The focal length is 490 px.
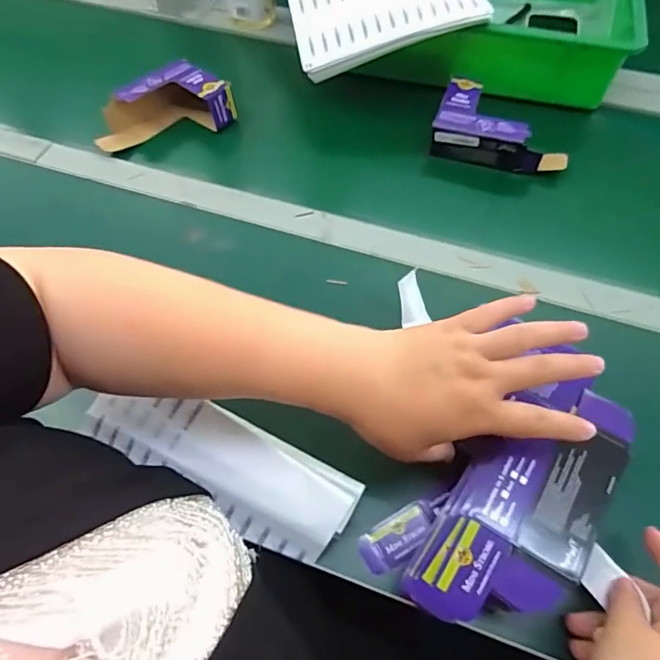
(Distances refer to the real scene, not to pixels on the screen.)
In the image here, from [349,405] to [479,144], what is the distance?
412mm

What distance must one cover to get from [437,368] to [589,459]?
137 mm

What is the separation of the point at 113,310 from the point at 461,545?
0.260 m

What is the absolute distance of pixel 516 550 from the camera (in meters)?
0.318

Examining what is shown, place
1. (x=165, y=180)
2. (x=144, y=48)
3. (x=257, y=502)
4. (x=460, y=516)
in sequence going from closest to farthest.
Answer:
1. (x=460, y=516)
2. (x=257, y=502)
3. (x=165, y=180)
4. (x=144, y=48)

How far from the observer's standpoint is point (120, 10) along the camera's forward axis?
2.576 feet

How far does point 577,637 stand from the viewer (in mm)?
335

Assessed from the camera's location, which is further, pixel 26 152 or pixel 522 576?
pixel 26 152

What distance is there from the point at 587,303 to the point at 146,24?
76.8 centimetres

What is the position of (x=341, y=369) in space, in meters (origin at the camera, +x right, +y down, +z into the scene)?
(0.007, 0.023, 0.288)

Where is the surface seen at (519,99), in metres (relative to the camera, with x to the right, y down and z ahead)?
(0.248, -0.302, 0.649)

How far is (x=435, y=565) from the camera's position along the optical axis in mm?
320

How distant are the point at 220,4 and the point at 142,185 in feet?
1.294

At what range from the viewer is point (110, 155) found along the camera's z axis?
60.1 cm

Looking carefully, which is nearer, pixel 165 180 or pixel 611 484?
pixel 611 484

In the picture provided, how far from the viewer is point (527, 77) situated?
0.621m

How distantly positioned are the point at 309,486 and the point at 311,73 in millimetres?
469

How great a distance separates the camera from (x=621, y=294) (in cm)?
49.3

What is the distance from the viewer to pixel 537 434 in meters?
0.301

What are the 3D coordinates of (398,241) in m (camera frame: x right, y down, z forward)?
(0.074, -0.095, 0.532)

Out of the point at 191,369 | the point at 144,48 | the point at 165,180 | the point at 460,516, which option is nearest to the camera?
the point at 191,369

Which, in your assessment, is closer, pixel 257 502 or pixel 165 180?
pixel 257 502

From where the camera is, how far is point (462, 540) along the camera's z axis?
1.058 ft
